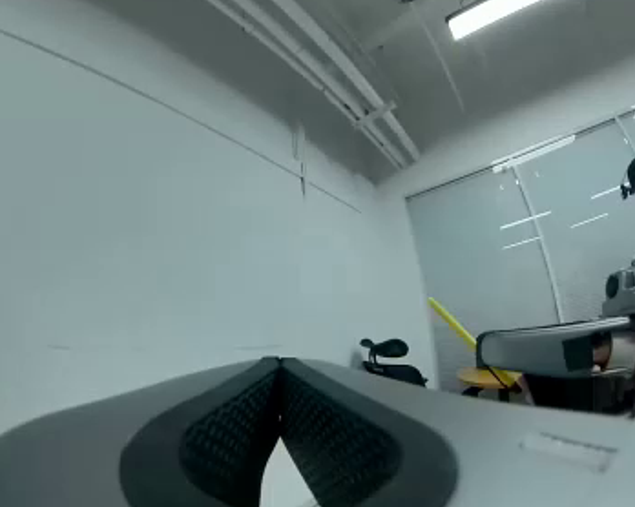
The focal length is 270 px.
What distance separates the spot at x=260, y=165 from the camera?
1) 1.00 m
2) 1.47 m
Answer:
2) 1.47 m
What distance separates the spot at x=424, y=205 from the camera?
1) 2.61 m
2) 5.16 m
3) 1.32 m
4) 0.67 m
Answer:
1) 2.61 m
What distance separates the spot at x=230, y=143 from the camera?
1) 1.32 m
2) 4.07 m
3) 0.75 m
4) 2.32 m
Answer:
1) 1.32 m
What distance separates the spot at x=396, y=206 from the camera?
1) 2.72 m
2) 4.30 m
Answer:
1) 2.72 m
